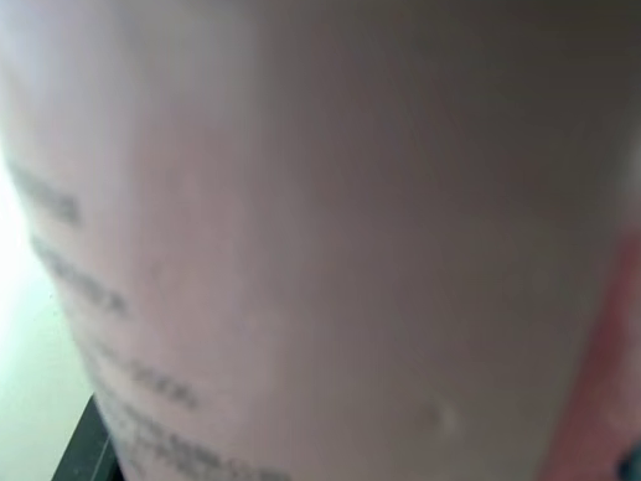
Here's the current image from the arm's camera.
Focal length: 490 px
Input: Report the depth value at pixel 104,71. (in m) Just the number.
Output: 0.089
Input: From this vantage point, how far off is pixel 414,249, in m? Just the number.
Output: 0.074
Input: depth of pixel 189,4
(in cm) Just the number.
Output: 8.0
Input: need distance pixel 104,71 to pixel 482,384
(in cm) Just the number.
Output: 8.5
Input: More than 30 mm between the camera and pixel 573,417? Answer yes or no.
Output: Yes.
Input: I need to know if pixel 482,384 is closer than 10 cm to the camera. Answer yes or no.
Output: Yes.
